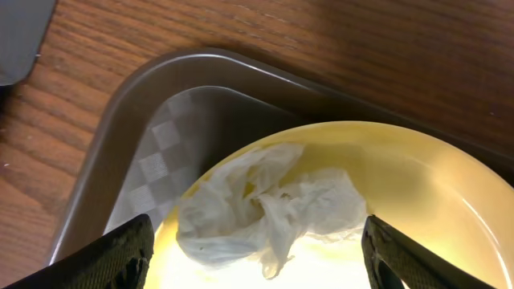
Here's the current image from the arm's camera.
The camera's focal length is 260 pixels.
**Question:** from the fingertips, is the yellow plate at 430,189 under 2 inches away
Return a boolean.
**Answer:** False

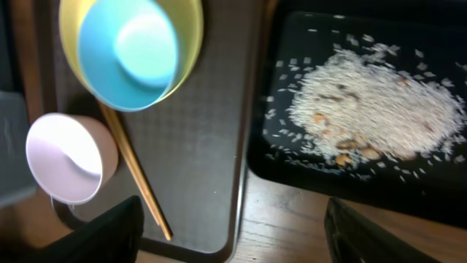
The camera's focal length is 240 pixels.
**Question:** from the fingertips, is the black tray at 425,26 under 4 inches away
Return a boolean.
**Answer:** False

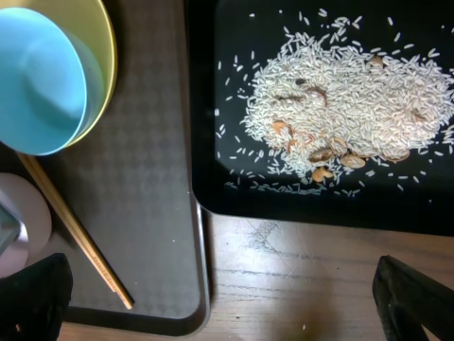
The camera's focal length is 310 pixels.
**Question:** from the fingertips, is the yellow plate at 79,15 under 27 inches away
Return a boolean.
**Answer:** True

